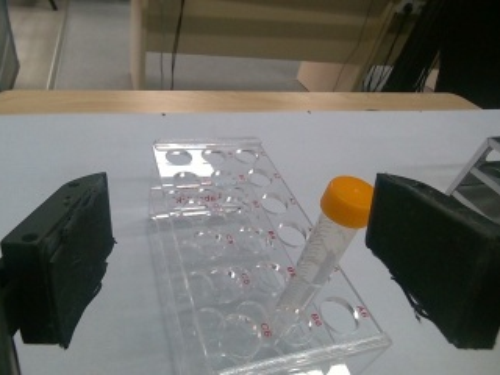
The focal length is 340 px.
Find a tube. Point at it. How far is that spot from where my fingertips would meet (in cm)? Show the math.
Where the fingertips would meet: pixel (234, 193), depth ≈ 11.2 cm
Tube: pixel (333, 235), depth ≈ 14.0 cm
Forward = object depth − fingertip depth = 14.0 − 11.2 = 2.8 cm
Right of the fingertips ≈ 4.4 cm
Down from the fingertips ≈ 1.8 cm
Total distance = √(forward² + right² + down²) = √(2.8² + 4.4² + 1.8²) = 5.5 cm
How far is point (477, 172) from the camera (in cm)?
32.0
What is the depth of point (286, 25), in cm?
152.8
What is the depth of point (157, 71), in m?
1.666
